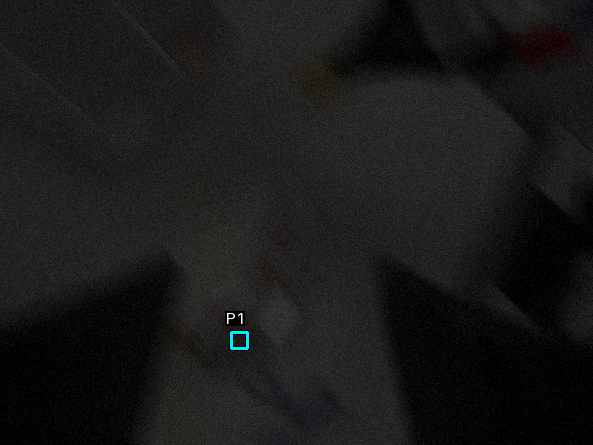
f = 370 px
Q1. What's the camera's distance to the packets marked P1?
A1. Around 325 mm.

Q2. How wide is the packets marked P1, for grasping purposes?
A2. Around 61 mm.

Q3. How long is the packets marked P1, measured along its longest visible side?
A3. Around 118 mm.

